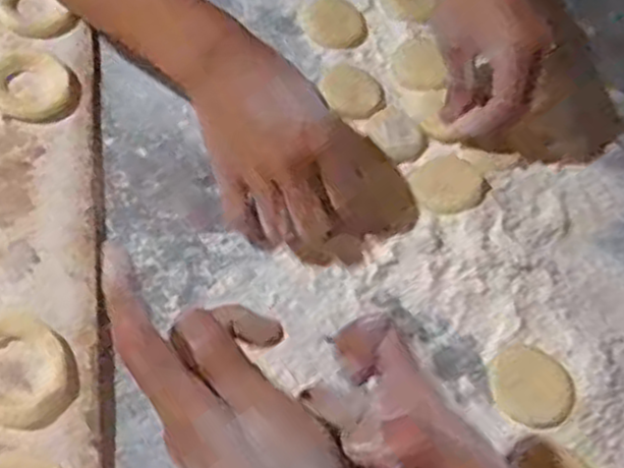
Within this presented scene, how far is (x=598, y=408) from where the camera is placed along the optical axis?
0.54 meters

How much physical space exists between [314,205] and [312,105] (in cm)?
6.4

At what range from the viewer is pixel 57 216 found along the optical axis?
503 mm

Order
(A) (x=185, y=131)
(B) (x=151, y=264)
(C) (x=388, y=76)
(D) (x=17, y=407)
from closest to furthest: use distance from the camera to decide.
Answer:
(D) (x=17, y=407), (B) (x=151, y=264), (A) (x=185, y=131), (C) (x=388, y=76)

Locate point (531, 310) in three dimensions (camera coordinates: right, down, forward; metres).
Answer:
(0.134, 0.046, 0.558)

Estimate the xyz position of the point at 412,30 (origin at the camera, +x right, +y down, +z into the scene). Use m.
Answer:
(0.080, -0.171, 0.673)

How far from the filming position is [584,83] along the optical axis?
2.253ft

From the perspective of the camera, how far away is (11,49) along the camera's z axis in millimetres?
554

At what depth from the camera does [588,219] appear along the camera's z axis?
2.070 feet

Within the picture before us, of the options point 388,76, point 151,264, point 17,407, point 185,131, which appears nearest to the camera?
point 17,407

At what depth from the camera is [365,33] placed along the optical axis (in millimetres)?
665

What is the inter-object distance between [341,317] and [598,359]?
157mm

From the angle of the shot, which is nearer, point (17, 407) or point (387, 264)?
point (17, 407)

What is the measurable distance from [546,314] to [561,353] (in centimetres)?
2.5

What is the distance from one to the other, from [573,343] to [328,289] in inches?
5.99

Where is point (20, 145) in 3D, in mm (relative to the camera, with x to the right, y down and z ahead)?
(-202, -60, 519)

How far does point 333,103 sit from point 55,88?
21.5cm

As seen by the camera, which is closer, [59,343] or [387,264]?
[59,343]

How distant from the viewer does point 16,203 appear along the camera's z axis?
500 mm

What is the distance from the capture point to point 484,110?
0.60 m

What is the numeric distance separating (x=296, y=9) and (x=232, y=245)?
0.24 metres

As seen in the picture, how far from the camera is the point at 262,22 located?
2.133 feet

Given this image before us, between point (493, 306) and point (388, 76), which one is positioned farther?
point (388, 76)
